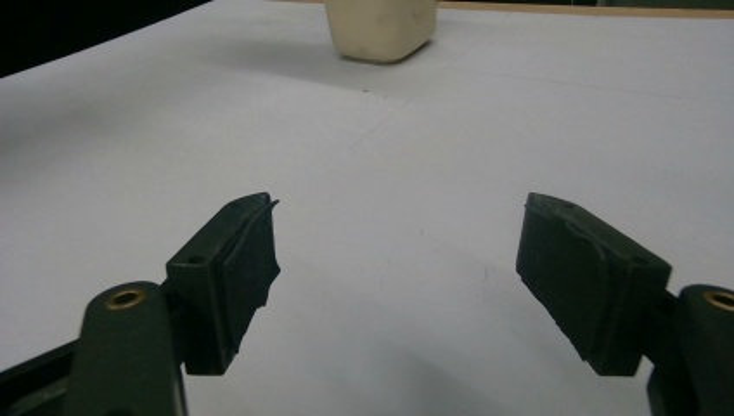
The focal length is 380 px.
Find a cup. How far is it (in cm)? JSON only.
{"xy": [381, 30], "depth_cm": 30.6}
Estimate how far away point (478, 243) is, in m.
0.168
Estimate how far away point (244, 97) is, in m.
0.321
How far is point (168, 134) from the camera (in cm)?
28.9
